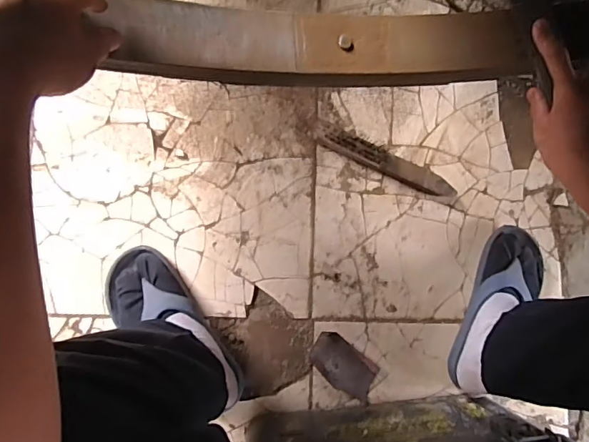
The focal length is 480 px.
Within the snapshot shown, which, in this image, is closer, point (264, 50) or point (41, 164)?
point (264, 50)

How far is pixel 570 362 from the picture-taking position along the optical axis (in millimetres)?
469

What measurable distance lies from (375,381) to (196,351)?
278 millimetres

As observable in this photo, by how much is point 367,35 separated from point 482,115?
342 mm

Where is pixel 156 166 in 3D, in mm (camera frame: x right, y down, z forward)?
(-195, -77, 693)

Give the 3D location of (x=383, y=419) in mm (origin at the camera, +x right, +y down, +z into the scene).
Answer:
(113, 252, 603)

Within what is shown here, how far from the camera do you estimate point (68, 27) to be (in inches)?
11.92

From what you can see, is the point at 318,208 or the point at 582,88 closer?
the point at 582,88

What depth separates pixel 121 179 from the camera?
686 millimetres

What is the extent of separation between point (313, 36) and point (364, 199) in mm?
297

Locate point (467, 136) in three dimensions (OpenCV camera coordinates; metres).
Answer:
(0.271, -0.133, 0.735)

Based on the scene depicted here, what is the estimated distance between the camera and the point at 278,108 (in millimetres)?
714

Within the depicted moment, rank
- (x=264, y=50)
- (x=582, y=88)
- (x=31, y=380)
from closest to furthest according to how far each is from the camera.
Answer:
(x=31, y=380) → (x=582, y=88) → (x=264, y=50)

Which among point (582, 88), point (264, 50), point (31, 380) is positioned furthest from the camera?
point (264, 50)

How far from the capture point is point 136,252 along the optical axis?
65.6 centimetres

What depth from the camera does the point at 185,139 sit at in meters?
0.698

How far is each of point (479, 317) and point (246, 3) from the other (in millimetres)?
560

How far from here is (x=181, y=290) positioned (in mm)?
663

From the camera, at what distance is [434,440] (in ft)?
1.709

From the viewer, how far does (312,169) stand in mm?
711

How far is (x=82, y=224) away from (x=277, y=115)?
31.3 centimetres

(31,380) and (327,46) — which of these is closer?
(31,380)

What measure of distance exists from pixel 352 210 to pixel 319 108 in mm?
162
